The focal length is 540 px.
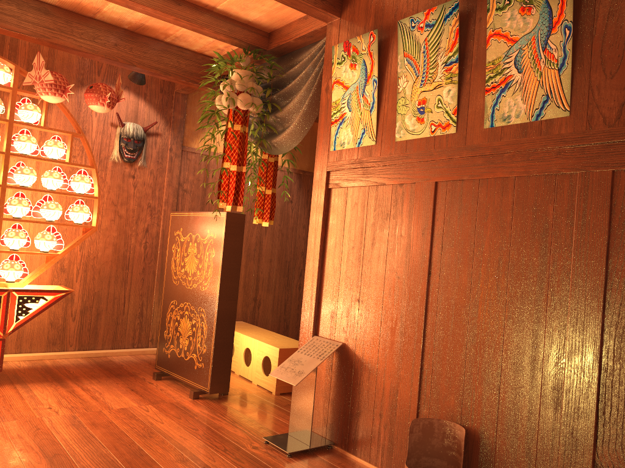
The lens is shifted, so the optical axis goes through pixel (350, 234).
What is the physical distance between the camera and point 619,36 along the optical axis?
6.22 ft

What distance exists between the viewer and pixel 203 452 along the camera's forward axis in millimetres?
2664

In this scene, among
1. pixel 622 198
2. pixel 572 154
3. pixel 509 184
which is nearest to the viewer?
pixel 622 198

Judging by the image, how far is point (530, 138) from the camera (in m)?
2.12

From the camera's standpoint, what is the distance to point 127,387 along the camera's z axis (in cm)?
368

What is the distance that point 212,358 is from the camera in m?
3.52

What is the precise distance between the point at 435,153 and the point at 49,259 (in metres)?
2.93

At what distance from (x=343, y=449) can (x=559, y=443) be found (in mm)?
1243

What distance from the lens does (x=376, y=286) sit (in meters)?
2.75

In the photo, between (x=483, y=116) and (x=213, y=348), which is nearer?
(x=483, y=116)

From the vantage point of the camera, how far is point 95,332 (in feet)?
15.1

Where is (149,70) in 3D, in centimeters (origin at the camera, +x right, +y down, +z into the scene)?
(-151, -122, 404)

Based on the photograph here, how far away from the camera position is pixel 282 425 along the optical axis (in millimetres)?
3184

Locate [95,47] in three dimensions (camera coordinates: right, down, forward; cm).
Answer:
(-179, -131, 379)

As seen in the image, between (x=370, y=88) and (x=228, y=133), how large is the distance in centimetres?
130

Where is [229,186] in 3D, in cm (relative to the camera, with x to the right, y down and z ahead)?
(-83, -33, 371)

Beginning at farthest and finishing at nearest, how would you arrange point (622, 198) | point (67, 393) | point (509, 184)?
point (67, 393) > point (509, 184) > point (622, 198)

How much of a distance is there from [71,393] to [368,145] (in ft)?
8.07

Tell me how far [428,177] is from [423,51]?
23.8 inches

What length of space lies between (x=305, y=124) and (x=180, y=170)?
2.04 m

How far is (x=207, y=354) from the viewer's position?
3568 mm

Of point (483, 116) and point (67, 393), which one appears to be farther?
point (67, 393)

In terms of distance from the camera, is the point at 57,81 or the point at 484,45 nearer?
the point at 484,45
